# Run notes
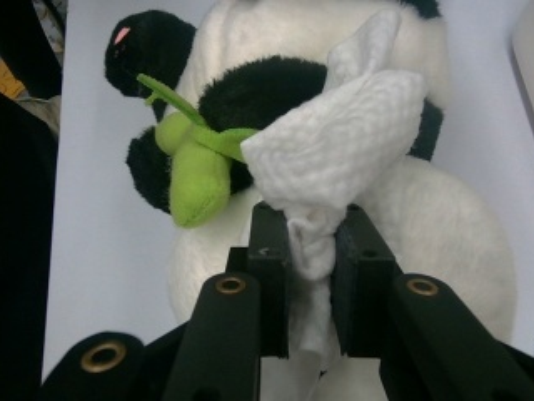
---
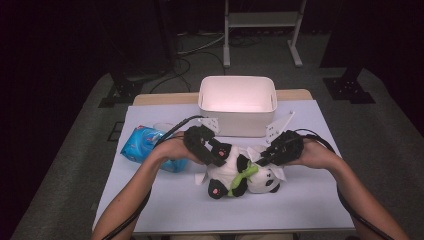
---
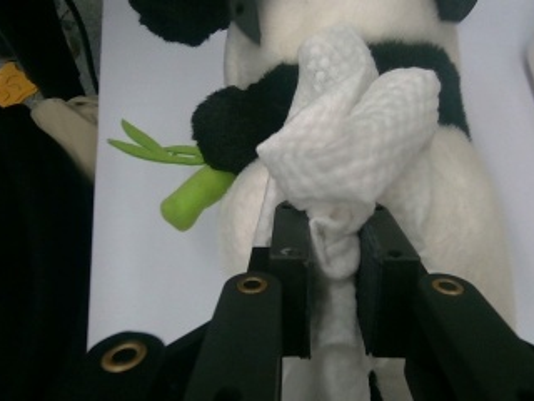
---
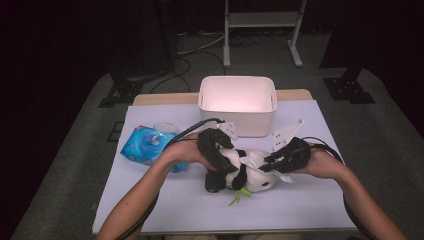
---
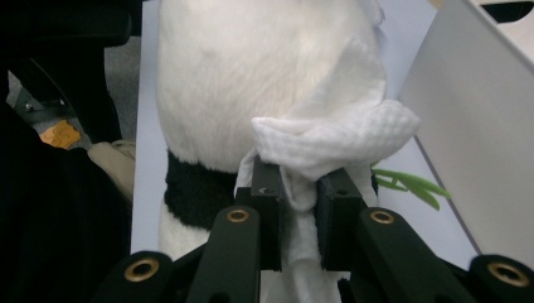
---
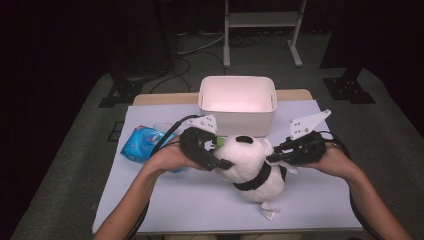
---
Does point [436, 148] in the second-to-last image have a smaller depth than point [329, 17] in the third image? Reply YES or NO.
NO.
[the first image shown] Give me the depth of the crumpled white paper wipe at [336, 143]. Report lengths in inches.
3
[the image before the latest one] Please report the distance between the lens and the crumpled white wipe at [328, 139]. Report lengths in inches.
3
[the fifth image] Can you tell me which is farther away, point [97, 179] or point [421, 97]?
point [97, 179]
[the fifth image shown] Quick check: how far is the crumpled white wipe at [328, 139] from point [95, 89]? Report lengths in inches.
21
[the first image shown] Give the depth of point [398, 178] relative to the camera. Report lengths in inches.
4
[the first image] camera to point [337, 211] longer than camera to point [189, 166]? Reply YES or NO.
NO.
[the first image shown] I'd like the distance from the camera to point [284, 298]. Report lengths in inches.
3
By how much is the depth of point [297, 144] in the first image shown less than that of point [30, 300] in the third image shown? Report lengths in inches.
8
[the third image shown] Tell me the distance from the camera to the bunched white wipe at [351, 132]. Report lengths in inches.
3
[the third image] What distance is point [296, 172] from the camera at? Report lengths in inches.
3
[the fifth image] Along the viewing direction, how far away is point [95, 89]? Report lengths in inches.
19
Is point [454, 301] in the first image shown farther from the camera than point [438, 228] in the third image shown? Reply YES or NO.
NO.
